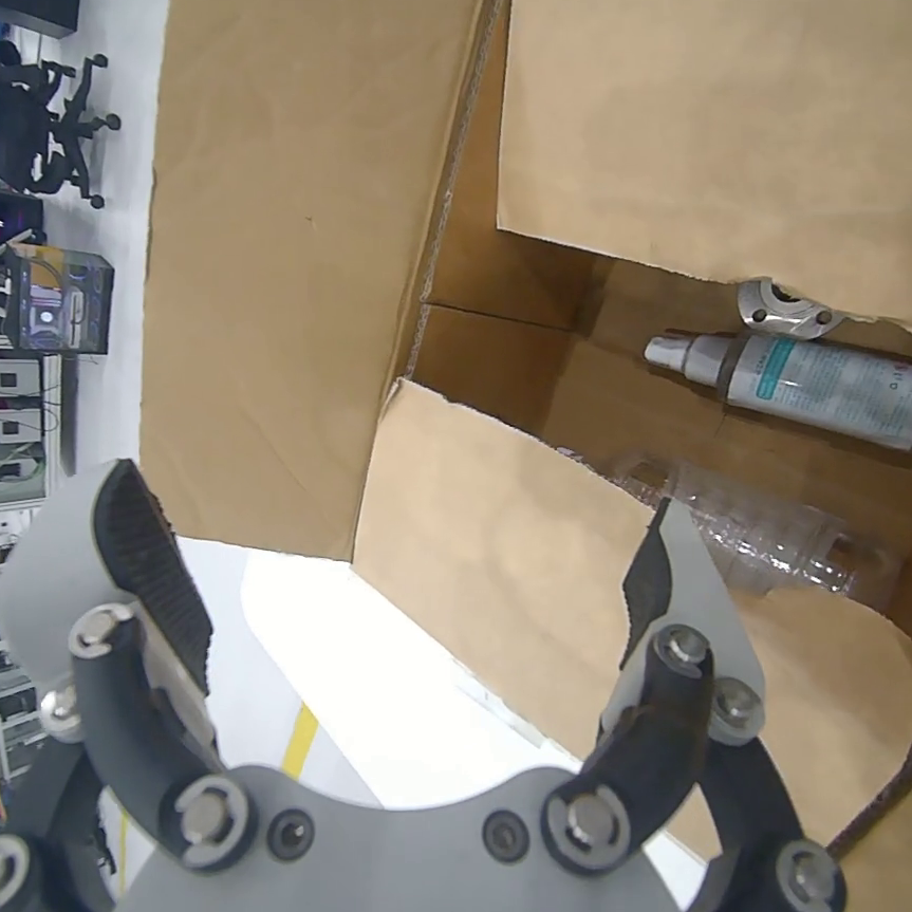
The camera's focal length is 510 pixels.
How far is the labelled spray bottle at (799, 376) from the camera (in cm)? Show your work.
True span ≈ 3.8 cm
Edge pixels: (788, 419), (808, 342)
Span in pixels = √((808 − 788)² + (419 − 342)²) = 80 px
Depth = focal length × true span / span in pixels = 510 × 3.8 / 80 = 24.2 cm
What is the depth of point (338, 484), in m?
0.29
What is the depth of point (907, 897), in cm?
12.5
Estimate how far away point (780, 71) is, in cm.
14.4
